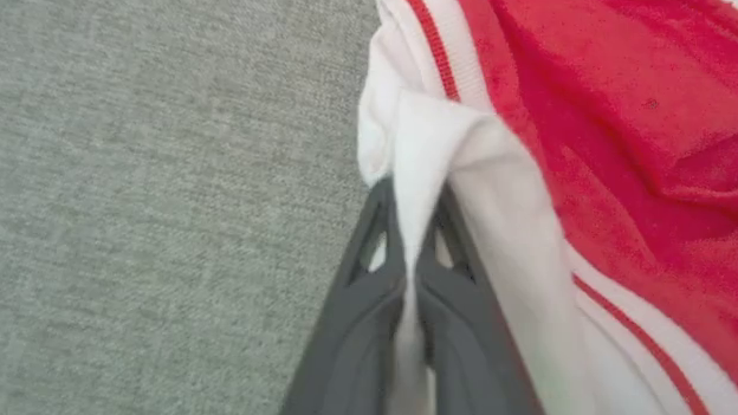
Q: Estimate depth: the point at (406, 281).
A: 81 mm
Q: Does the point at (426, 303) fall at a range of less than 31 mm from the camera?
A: no
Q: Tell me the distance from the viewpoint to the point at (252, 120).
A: 138 mm
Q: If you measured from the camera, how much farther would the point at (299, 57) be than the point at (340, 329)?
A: 68 mm
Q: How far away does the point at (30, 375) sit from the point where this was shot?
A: 122 mm
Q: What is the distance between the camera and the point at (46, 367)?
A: 123 mm
